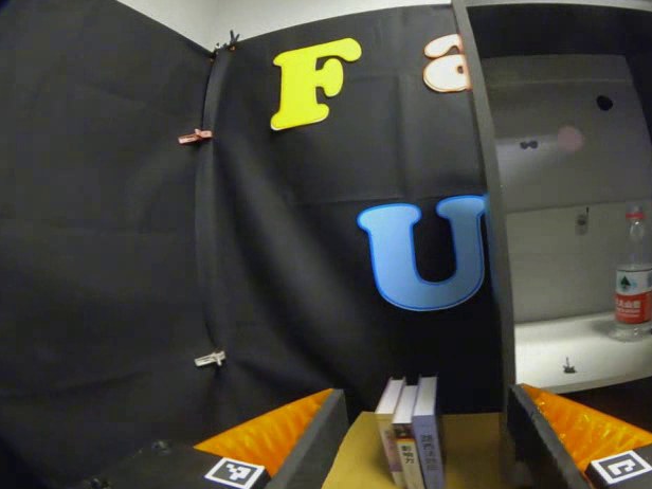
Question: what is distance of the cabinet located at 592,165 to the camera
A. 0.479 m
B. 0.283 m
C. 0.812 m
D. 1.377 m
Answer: A

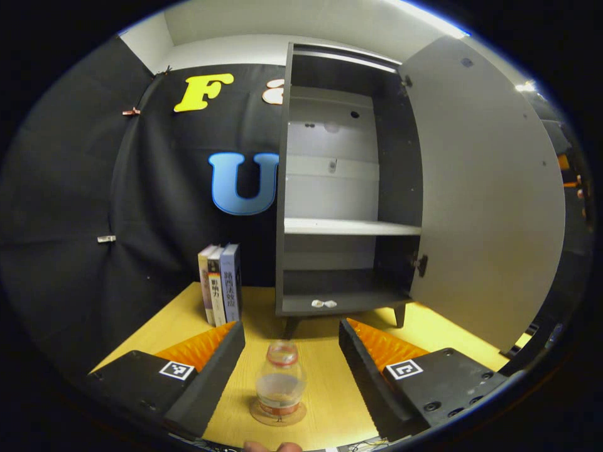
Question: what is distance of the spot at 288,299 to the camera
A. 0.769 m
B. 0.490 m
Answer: B

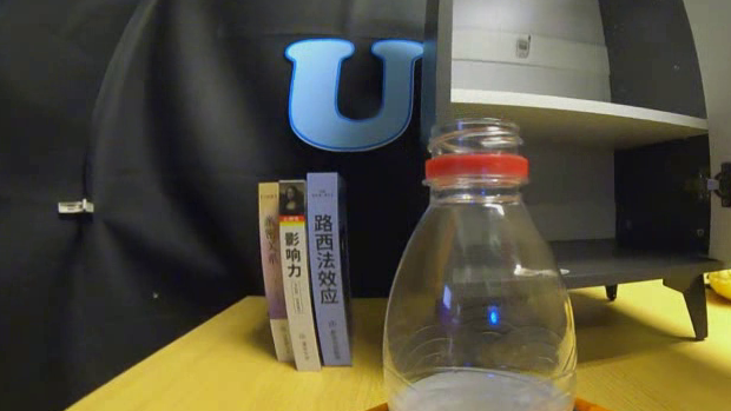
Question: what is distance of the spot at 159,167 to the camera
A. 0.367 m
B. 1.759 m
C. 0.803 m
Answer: C

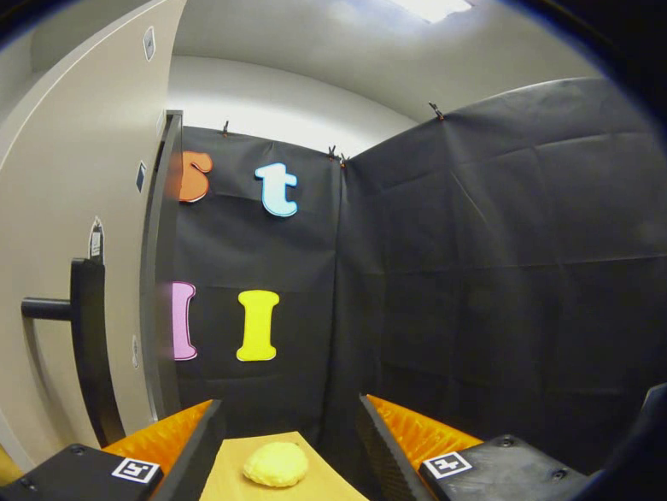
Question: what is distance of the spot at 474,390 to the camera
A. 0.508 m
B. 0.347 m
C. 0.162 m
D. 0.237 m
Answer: A

